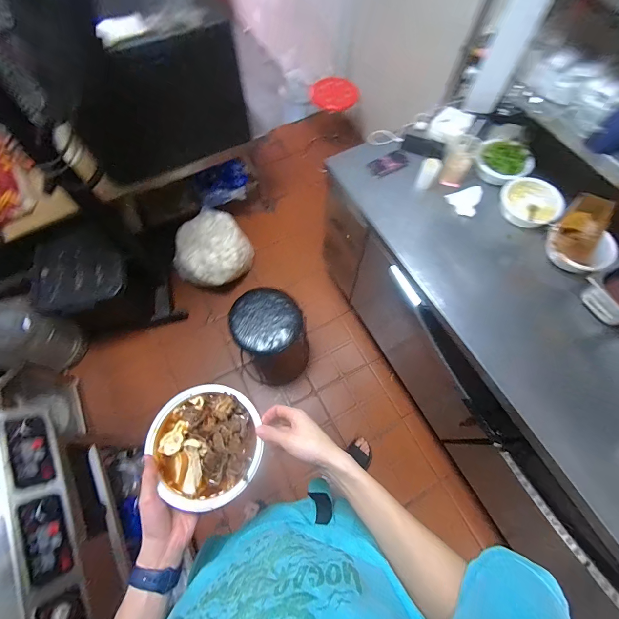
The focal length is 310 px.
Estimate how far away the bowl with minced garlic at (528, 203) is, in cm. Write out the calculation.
Edges: (499, 203), (566, 203)
Real size across the view ≈ 20.7 cm
Size in pixels = 566 - 499 = 67 px
Depth = focal length × real size / size in pixels = 310 × 20.7 / 67 = 95.8 cm
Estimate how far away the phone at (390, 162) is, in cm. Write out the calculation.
Edges: (369, 172), (406, 156)
Real size across the view ≈ 13.5 cm
Size in pixels = √((406 - 369)² + (172 - 156)²) = 40 px
Depth = focal length × real size / size in pixels = 310 × 13.5 / 40 = 104.6 cm
